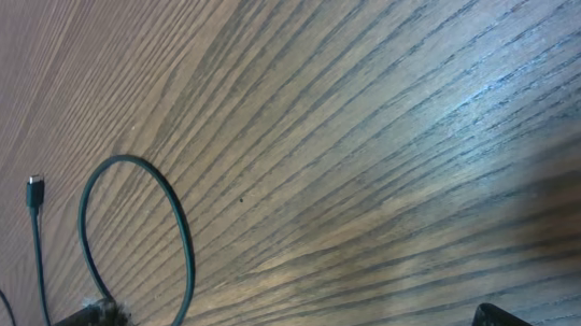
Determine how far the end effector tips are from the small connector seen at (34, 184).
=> Something like 32 cm.
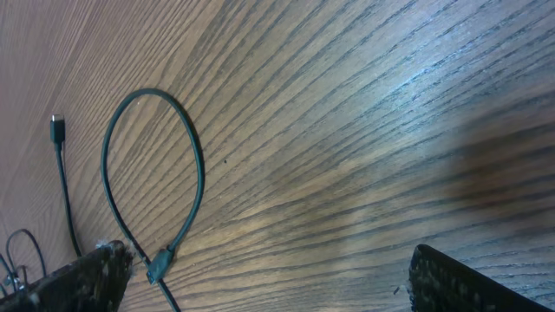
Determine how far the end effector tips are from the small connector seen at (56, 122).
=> Something like 33 cm.
